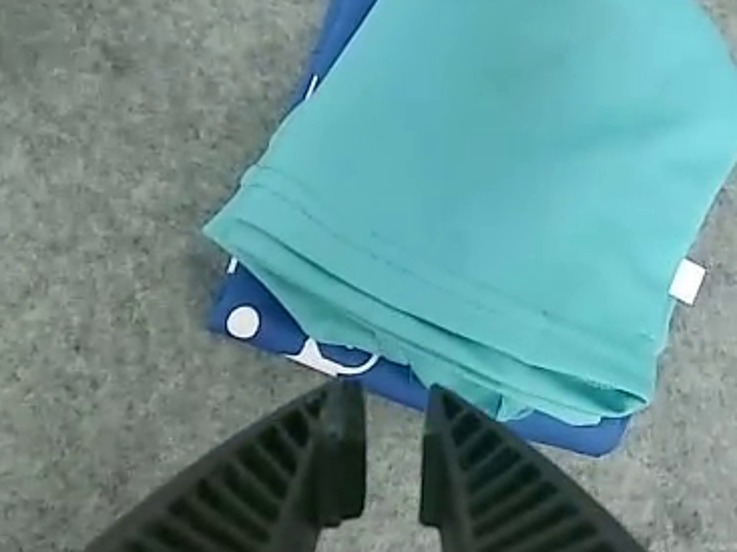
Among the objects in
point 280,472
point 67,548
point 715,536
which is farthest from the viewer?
point 715,536

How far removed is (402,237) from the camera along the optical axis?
280 millimetres

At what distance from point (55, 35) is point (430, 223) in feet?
0.438

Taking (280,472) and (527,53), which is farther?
(527,53)

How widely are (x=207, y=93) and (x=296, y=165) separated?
2.08 inches

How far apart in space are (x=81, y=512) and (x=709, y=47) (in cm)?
25.9

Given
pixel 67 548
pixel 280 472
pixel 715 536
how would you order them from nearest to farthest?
1. pixel 280 472
2. pixel 67 548
3. pixel 715 536

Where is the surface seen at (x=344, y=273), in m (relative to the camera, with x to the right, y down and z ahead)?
(-0.007, -0.001, 0.273)

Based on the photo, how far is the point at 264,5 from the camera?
0.312m

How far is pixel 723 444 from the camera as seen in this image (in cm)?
35.9

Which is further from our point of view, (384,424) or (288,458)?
(384,424)

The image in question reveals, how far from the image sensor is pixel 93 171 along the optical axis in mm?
294

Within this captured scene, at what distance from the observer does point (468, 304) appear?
0.918ft

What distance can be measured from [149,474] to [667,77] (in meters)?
0.216

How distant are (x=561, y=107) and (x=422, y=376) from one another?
100mm

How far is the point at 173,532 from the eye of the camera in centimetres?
9.9

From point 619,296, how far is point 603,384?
3.2 cm

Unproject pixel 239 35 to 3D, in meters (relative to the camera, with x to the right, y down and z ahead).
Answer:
(-0.043, -0.082, 0.309)

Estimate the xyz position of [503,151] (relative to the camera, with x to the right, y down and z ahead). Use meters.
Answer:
(0.044, -0.041, 0.294)

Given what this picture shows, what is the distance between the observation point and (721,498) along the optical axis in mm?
358

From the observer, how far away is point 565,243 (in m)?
0.293

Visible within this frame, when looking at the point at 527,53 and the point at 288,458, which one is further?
the point at 527,53

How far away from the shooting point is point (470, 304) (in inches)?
11.03
